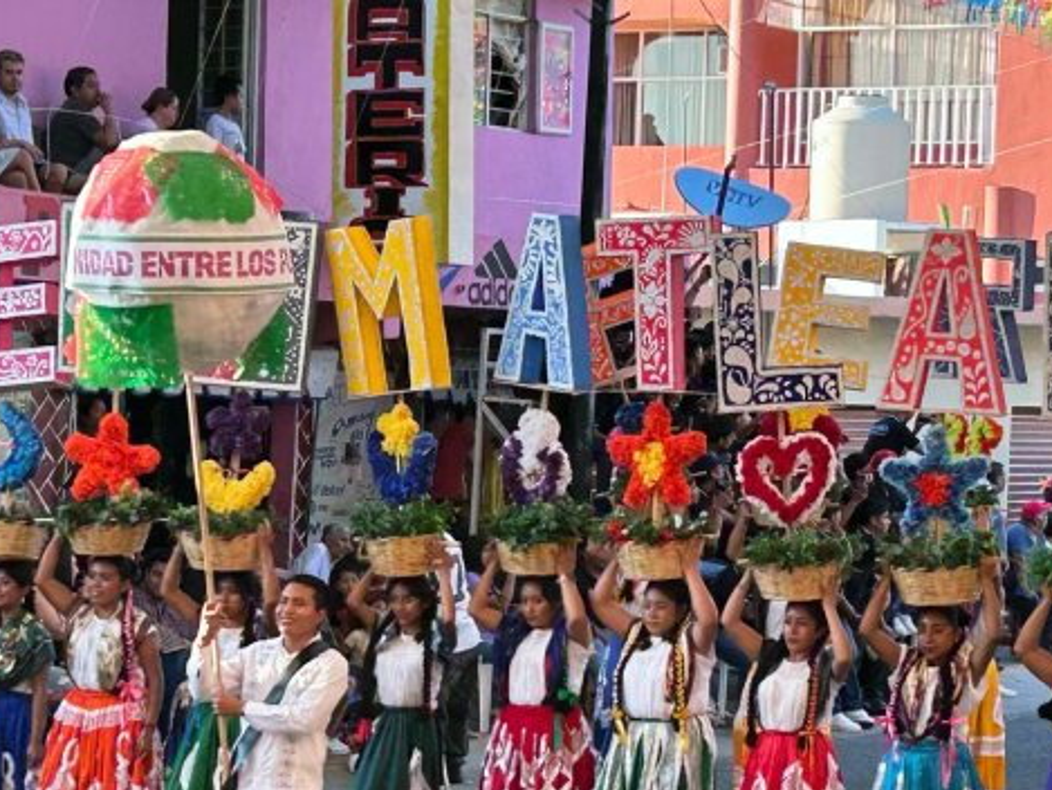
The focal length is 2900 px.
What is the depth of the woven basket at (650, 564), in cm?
1232.0
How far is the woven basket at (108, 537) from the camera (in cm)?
1288.3
